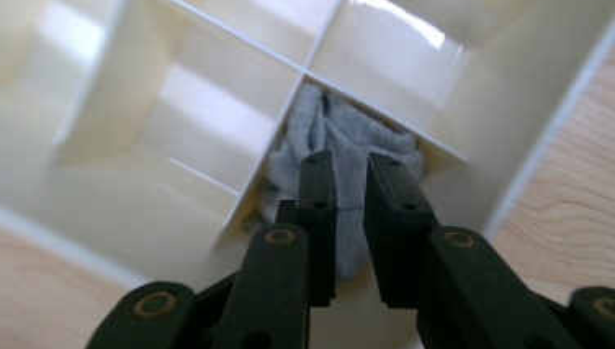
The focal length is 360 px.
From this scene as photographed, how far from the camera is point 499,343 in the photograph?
0.045 metres

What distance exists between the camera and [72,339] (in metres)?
0.179

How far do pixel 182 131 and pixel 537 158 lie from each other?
0.135 metres

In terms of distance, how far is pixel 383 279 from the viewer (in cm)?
7.6

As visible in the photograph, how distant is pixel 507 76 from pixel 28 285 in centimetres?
22.5

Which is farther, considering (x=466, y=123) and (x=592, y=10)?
(x=466, y=123)

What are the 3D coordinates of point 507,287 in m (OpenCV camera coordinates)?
(0.032, 0.018, 0.055)

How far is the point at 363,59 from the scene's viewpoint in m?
0.151

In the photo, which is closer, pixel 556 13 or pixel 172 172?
pixel 556 13

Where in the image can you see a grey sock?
(342, 128)

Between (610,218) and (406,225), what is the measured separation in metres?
0.147

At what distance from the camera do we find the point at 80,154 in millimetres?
126

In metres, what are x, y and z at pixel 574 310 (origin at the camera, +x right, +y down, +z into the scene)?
(0.041, 0.021, 0.053)

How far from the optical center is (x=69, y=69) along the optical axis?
0.514ft

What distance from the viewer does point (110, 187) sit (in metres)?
0.122

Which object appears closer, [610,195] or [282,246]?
[282,246]

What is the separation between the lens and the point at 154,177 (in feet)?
0.483

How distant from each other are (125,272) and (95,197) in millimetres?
36

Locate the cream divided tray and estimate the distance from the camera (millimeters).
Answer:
[177, 122], 158 millimeters
